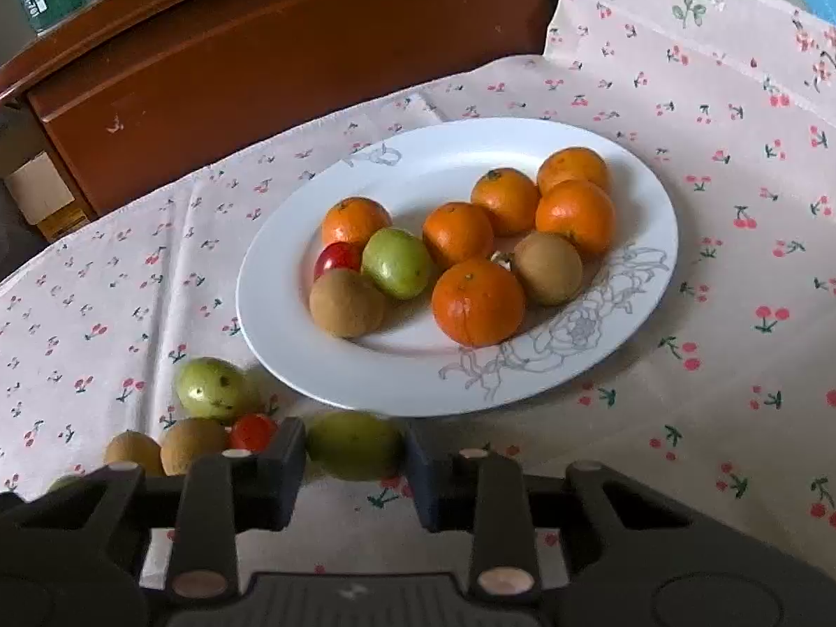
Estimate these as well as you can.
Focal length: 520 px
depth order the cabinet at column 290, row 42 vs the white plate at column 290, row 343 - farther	cabinet
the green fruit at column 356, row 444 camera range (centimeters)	13.4
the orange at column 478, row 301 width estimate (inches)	1.3
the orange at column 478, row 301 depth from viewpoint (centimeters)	17.4
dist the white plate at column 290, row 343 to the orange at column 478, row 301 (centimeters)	7.9
